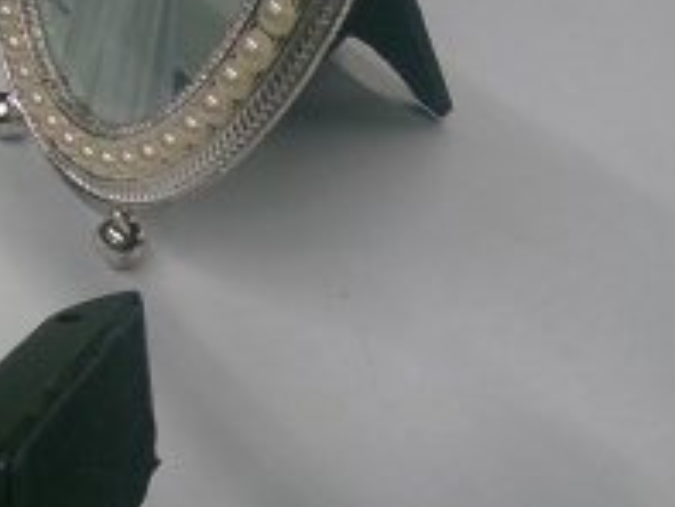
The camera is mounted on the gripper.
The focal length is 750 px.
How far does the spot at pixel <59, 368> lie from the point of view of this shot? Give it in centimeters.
7.6 cm
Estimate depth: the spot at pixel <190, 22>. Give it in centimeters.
15.3 cm
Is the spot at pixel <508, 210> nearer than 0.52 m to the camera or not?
yep
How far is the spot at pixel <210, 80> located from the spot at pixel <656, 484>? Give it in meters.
0.128 m
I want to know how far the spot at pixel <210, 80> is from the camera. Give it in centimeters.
14.6 cm
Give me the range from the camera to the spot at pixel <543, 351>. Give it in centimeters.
18.1 cm
